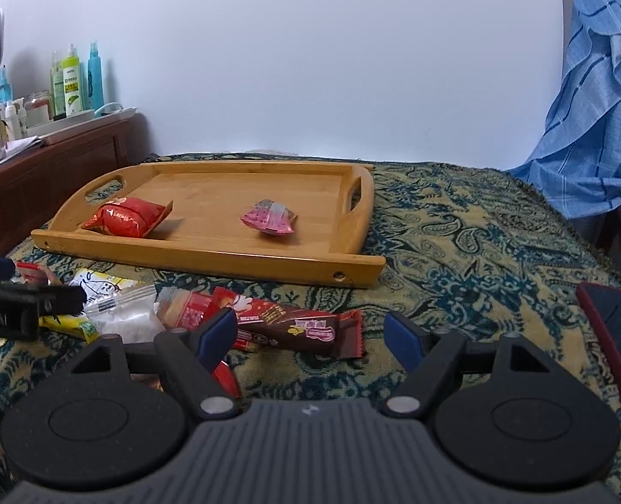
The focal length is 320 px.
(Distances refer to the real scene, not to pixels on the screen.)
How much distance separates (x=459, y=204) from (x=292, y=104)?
414 millimetres

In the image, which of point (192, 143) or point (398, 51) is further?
point (192, 143)

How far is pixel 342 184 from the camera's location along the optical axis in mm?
395

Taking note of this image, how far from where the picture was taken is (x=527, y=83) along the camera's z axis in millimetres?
511

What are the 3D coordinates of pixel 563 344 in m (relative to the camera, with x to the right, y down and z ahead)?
(0.185, 0.071, 0.173)

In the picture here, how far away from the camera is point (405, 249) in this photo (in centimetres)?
28.1

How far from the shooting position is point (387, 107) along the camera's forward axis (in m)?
0.60

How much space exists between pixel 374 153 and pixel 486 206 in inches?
12.71

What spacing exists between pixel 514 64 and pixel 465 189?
0.38 meters

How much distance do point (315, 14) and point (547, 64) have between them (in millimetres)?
529

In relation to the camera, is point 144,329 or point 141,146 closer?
point 144,329

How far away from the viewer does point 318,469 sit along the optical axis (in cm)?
4.2

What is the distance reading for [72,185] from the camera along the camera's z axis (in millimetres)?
473

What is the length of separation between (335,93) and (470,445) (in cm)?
65.9

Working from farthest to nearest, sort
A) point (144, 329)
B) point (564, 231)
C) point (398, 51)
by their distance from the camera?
point (398, 51) → point (564, 231) → point (144, 329)

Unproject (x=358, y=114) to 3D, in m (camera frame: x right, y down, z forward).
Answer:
(0.100, -0.284, 0.612)

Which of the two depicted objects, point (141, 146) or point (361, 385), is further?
point (141, 146)

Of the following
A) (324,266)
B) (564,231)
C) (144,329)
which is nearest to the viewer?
(144,329)

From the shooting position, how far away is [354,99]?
0.60 metres

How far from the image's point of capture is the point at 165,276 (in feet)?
0.80

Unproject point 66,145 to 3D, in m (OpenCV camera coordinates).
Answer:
(-0.438, -0.185, 0.426)

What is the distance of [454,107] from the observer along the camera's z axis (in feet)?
1.88

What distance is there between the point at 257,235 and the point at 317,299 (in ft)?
0.31
